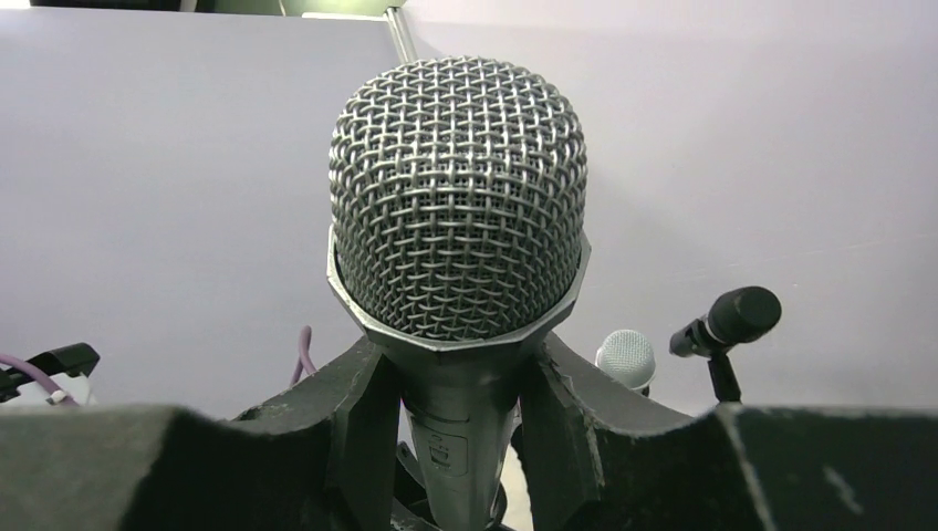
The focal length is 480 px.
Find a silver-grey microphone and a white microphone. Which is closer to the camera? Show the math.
Silver-grey microphone: pixel (460, 246), depth ~ 7.1 cm
White microphone: pixel (626, 353), depth ~ 38.1 cm
Comparison: 7.1 < 38.1
Closer to the camera: silver-grey microphone
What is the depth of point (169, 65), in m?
0.791
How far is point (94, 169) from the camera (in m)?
0.712
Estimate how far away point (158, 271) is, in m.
0.739
